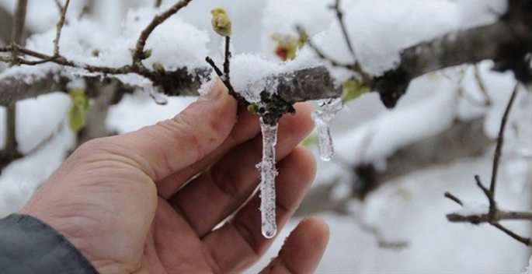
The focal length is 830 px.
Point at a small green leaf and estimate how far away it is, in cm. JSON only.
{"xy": [78, 109], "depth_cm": 58.1}
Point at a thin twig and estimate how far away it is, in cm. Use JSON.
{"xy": [492, 190], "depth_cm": 44.3}
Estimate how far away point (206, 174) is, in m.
0.61
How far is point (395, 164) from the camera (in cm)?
83.1
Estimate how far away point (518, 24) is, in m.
0.36
